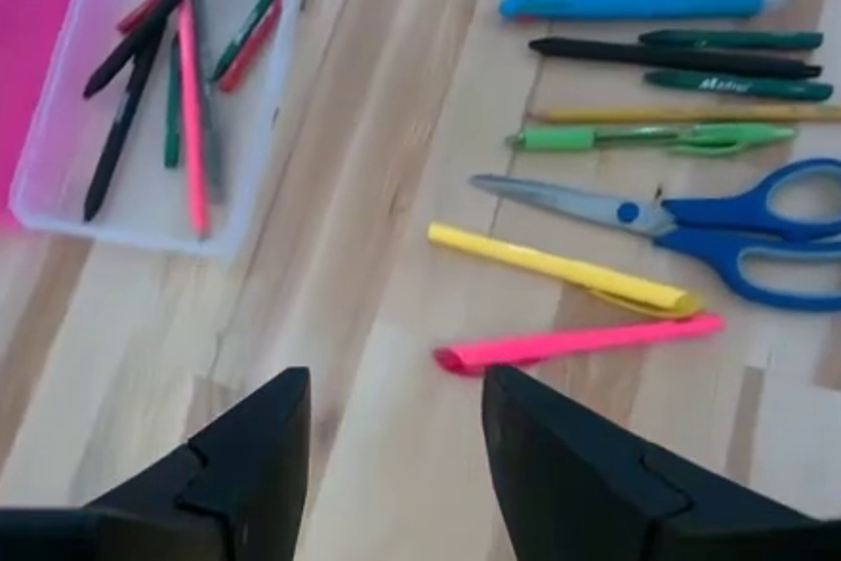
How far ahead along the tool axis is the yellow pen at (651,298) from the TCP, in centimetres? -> 18.3 centimetres
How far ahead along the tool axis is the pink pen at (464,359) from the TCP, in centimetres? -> 18.1 centimetres
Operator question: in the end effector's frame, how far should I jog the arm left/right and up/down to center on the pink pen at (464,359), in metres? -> right 0.049 metres and down 0.083 metres
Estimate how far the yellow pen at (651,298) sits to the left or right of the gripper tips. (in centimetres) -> right 13.9 centimetres
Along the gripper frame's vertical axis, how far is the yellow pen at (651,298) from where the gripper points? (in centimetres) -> down 5.1 centimetres
